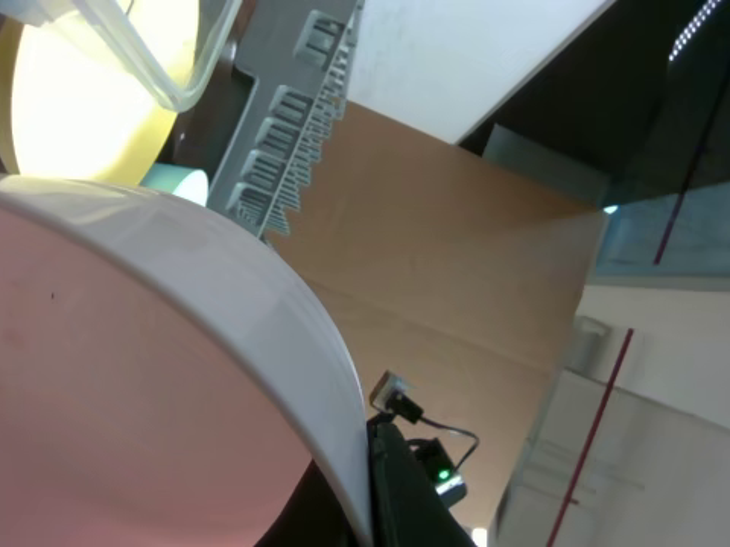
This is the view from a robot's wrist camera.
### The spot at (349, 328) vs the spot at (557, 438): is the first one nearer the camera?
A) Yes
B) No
A) Yes

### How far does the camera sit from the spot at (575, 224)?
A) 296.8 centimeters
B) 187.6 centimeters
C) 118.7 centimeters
C) 118.7 centimeters

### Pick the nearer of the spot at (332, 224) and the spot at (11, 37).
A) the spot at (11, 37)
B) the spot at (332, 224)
A) the spot at (11, 37)

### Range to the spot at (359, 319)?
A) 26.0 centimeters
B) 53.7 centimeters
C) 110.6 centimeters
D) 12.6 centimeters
C) 110.6 centimeters

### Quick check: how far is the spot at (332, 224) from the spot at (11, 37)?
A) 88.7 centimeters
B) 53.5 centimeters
A) 88.7 centimeters

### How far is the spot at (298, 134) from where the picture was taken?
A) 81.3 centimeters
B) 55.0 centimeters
B) 55.0 centimeters

